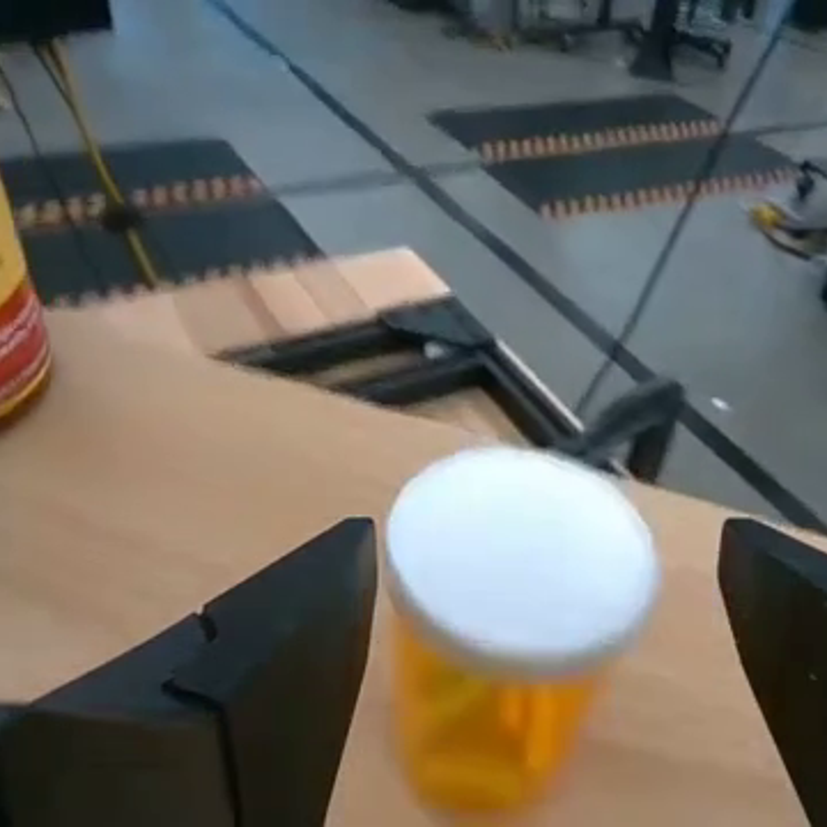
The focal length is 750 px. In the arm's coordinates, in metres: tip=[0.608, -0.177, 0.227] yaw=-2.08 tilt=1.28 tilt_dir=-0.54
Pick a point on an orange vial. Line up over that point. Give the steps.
Orange vial: pixel (511, 621)
Spot straight below the gripper: (550, 576)
Gap right in the picture ≈ -0.006 m
Gap up in the picture ≈ -0.008 m
Picture right, in the arm's axes = (cos(yaw), sin(yaw)) = (cos(-2.08), sin(-2.08)) = (-0.487, -0.873)
Picture up, in the arm's axes = (-sin(yaw), cos(yaw)) = (0.873, -0.487)
Move = gap right · picture right + gap up · picture up = -0.006 · (-0.487, -0.873) + (-0.008) · (0.873, -0.487) = (-0.004, 0.009) m
Target = tip + move = (0.608, -0.177) + (-0.004, 0.009) = (0.604, -0.168) m
Length of the move = √((-0.004)² + 0.009²) = 0.010 m
Lined up before moving (within 0.02 m)? 0.010 < 0.02, so yes
